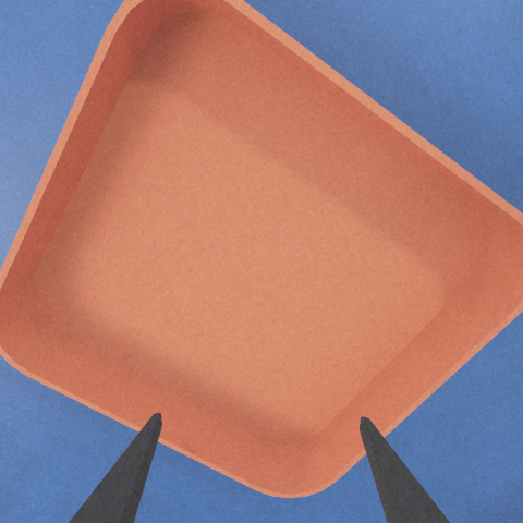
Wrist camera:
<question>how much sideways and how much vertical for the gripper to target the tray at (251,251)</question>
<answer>left: 6 mm and up: 17 mm</answer>
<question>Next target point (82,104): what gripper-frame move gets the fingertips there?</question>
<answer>left: 89 mm, up: 109 mm and forward: 90 mm</answer>
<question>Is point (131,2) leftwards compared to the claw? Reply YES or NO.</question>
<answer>YES</answer>
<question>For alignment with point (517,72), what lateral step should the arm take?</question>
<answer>right: 144 mm</answer>
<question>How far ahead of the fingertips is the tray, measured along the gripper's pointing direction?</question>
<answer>138 mm</answer>
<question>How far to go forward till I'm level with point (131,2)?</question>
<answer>89 mm</answer>
